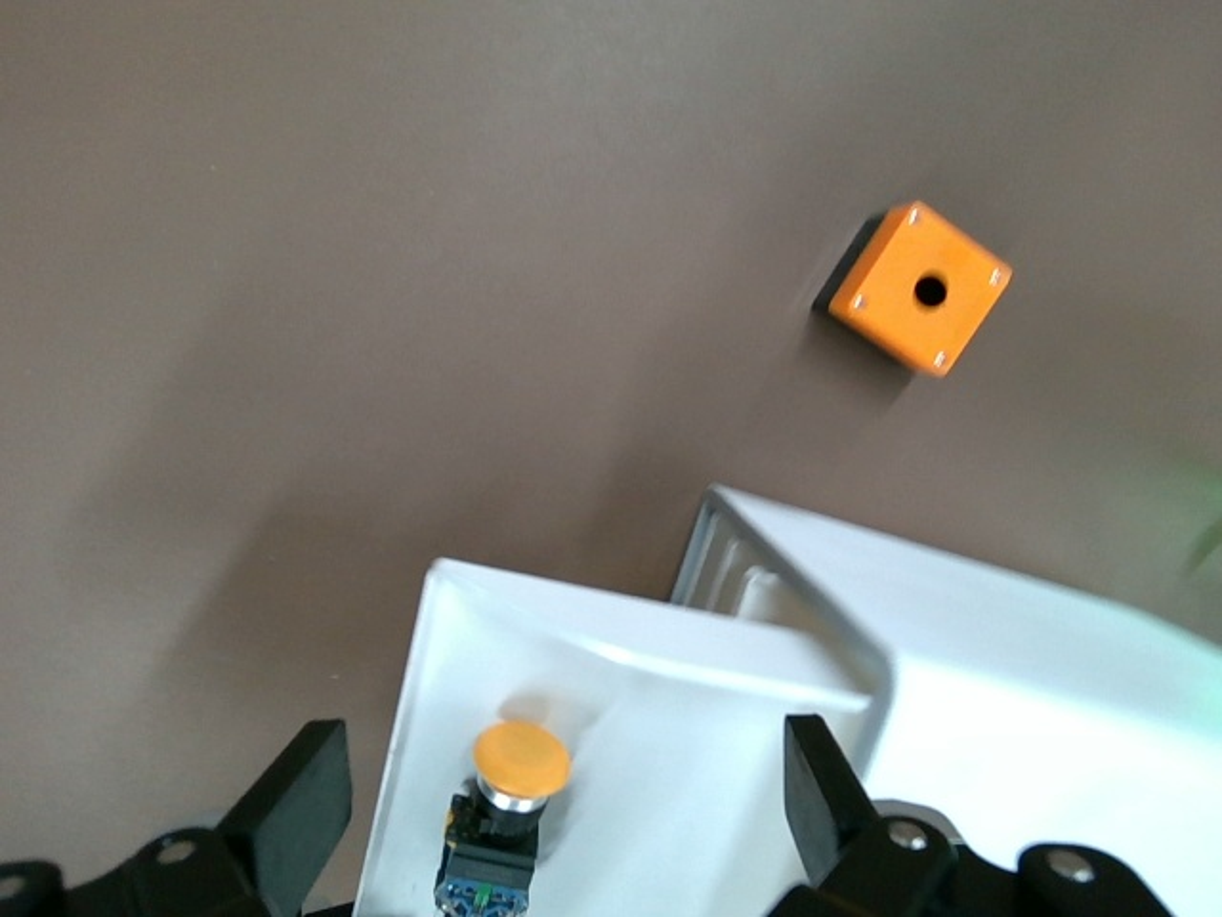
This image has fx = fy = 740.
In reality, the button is 1.4 inches wide.
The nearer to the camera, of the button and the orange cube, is the button.
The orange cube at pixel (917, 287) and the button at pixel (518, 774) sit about 13.8 inches from each other.
